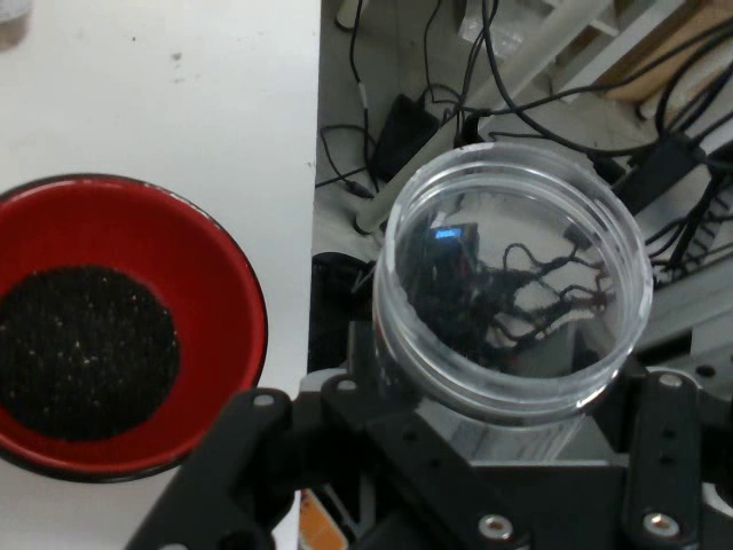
Which is the more distant of the spot at pixel x=549, y=195 and the bowl at x=120, y=322?
1) the bowl at x=120, y=322 2) the spot at pixel x=549, y=195
1
Need to know the nearer one: the spot at pixel x=679, y=438 or the spot at pixel x=465, y=417.
1) the spot at pixel x=679, y=438 2) the spot at pixel x=465, y=417
1
